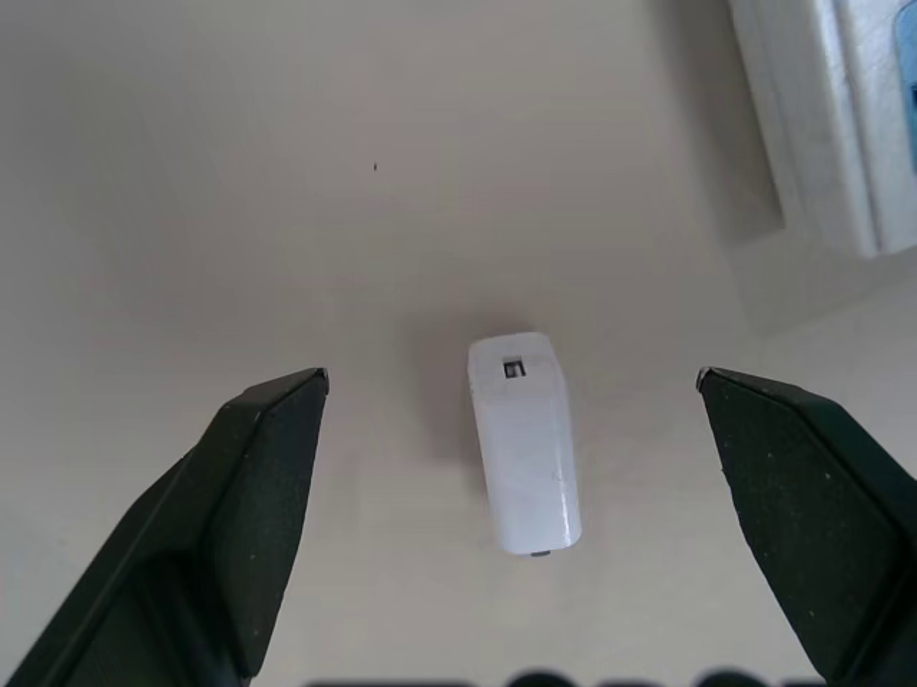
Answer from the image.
Operator: With sorted(objs, key=lambda o: -o.x), would the power strip appear after or before a detection at the image's centre column?
Robot: Before.
Operator: If the power strip had been mistakenly moved to exactly where the white charger is, which way would it need to go back in the image, left or right?
Robot: Right.
Operator: A scan reads the image's pixels row by row starting from the top. Which does it reach first, the power strip or the white charger?
Robot: The power strip.
